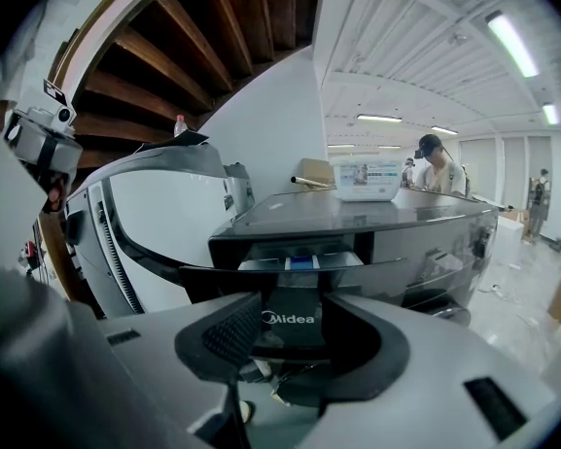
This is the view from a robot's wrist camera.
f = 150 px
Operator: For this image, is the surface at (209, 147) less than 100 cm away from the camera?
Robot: Yes
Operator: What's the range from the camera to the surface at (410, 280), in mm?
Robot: 151 mm
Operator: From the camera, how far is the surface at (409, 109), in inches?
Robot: 87 in
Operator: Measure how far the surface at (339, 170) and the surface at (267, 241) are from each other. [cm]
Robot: 23 cm
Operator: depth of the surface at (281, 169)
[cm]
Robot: 151 cm
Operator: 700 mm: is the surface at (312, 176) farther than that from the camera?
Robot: Yes
